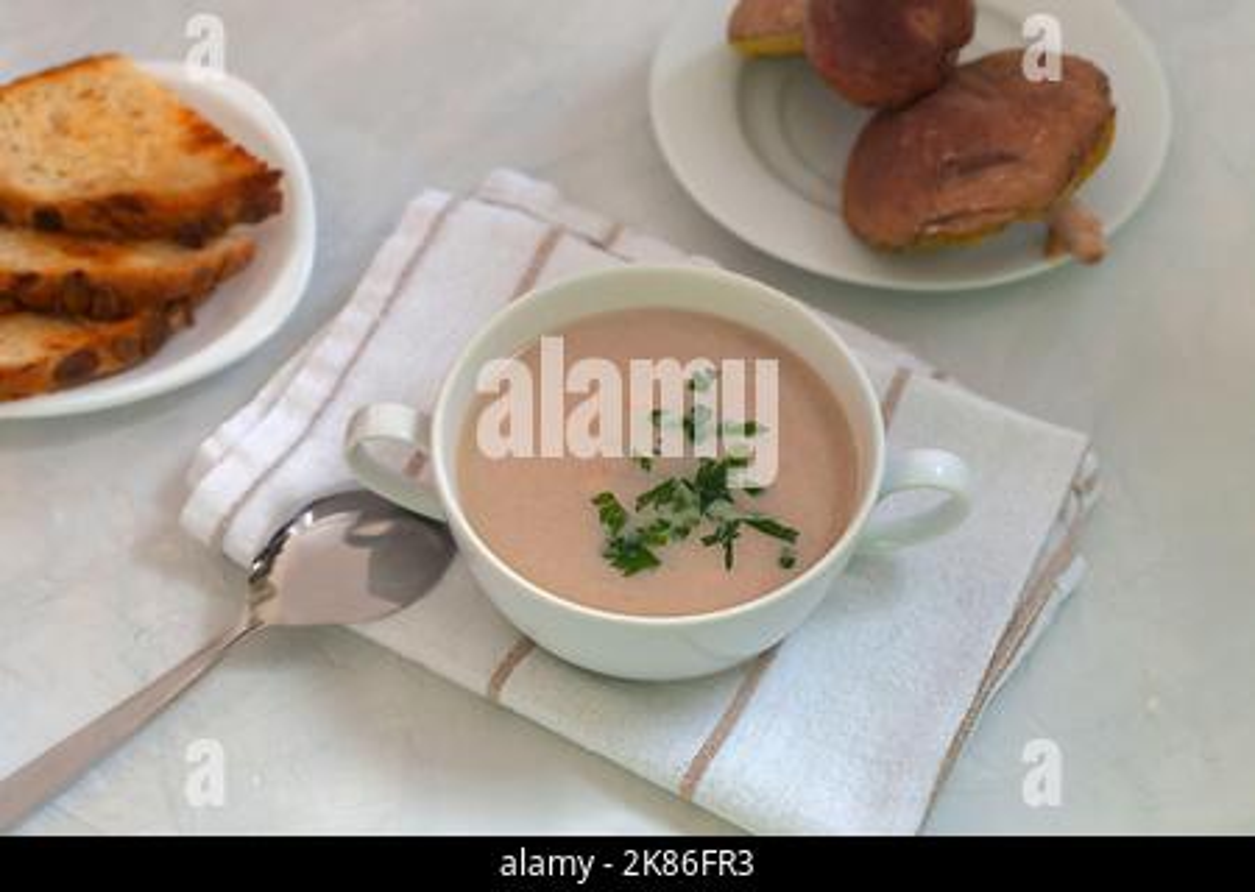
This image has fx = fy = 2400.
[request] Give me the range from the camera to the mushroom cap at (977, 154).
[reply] About 70.7 centimeters.
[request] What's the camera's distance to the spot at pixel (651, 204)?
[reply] About 77.1 centimeters.
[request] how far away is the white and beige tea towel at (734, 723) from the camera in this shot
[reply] About 63.7 centimeters.
